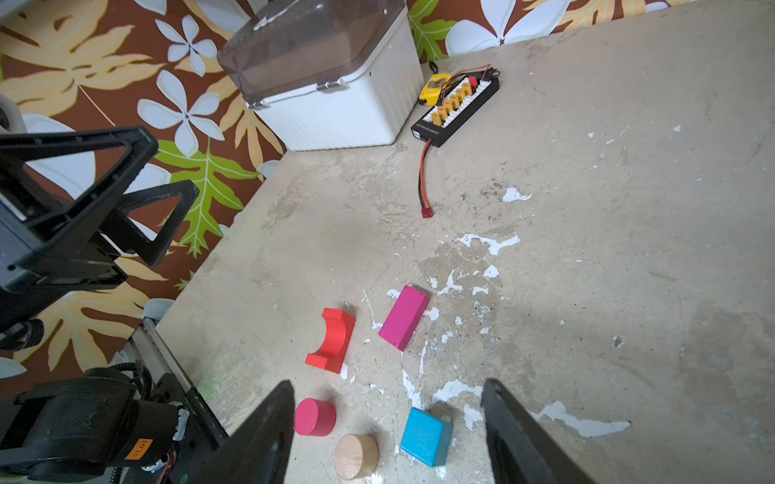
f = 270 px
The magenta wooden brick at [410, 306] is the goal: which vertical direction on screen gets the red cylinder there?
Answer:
up
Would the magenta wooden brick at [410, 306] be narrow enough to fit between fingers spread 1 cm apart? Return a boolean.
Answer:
false
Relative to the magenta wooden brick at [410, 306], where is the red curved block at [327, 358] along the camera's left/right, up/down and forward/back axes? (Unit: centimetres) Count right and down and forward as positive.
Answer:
-9.0, 5.3, 0.0
